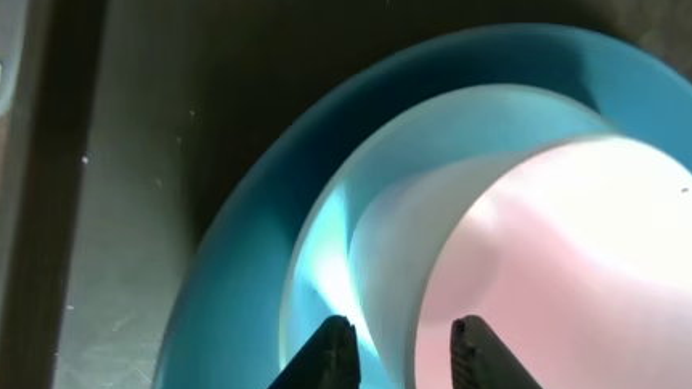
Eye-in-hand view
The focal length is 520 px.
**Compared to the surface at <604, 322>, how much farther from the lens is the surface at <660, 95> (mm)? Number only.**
34

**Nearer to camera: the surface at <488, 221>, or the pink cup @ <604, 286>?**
pink cup @ <604, 286>

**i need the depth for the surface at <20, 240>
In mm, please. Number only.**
154

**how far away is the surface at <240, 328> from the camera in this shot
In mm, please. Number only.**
137

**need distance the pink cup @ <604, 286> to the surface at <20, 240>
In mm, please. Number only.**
156

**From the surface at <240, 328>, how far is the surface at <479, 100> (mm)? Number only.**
86

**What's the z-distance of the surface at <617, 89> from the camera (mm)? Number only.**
156

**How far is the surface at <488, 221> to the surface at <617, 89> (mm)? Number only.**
62

